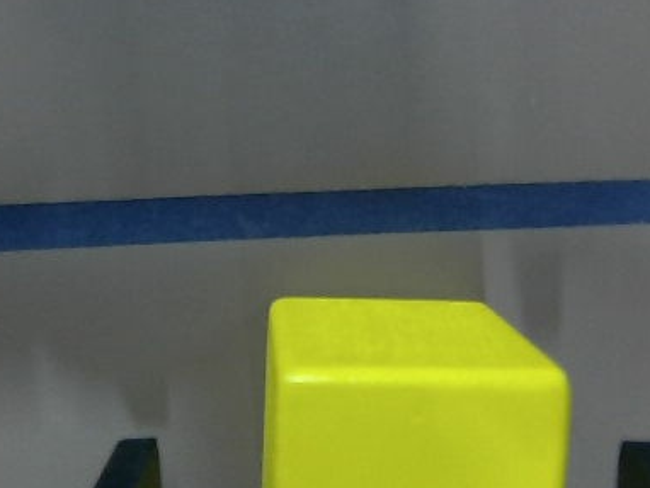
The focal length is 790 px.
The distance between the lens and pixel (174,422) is 18 centimeters.
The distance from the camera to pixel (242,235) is 17 centimeters.
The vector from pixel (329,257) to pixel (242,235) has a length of 2 centimeters.
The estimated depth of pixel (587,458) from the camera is 19 centimeters.
